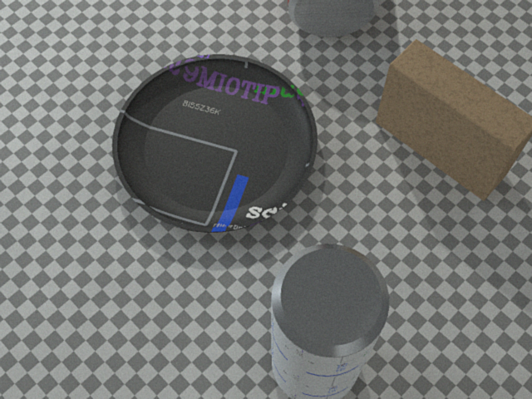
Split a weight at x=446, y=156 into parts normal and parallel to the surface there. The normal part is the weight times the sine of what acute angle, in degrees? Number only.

0

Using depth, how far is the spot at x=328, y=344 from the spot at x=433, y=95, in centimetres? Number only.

20

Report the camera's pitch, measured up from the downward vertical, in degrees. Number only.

26

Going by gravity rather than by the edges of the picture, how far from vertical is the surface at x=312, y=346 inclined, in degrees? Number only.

46

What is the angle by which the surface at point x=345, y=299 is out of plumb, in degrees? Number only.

90

